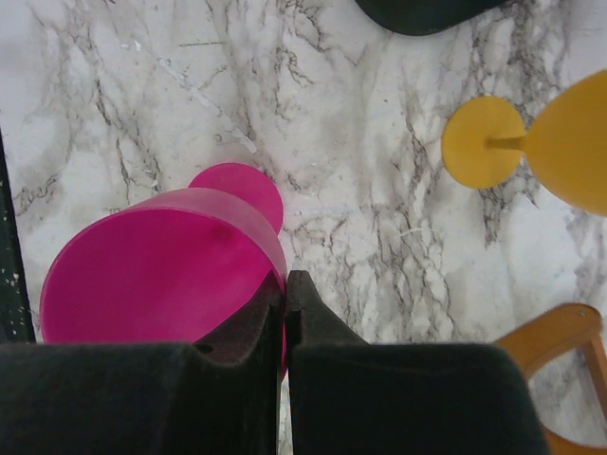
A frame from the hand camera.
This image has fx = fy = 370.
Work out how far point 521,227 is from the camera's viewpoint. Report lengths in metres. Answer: 0.331 metres.
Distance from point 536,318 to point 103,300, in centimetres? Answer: 37.0 centimetres.
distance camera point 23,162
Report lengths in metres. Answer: 0.261 metres.
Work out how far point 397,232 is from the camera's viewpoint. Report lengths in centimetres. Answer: 31.4 centimetres.
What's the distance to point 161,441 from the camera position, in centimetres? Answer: 2.9 centimetres.
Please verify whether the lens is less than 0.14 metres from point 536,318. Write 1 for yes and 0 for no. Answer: 0
